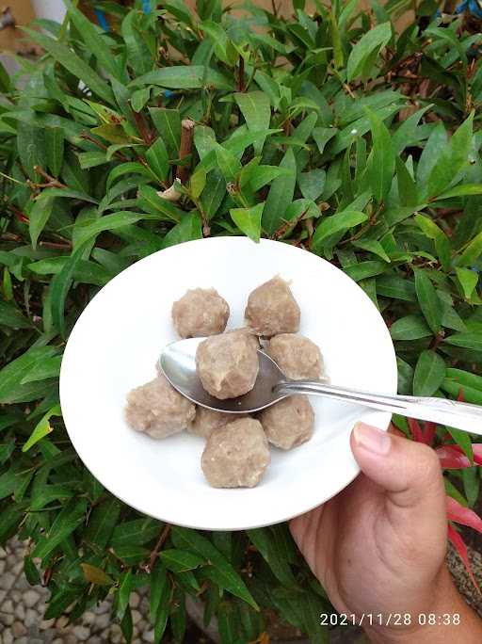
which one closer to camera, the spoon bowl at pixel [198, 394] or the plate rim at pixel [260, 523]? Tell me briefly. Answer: The plate rim.
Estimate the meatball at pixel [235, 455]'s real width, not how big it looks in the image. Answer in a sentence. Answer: I'd put it at 3.3 cm.
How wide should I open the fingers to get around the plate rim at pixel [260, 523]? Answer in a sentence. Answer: I'd put it at 16.3 cm.
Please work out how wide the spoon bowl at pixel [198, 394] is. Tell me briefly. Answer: Looks like 3.9 cm.
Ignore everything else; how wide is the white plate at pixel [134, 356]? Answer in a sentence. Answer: My estimate is 17.5 cm.
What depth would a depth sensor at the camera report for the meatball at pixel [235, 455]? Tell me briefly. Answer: Maybe 41.0 cm.
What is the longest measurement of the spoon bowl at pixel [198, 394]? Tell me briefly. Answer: Roughly 7.1 cm.
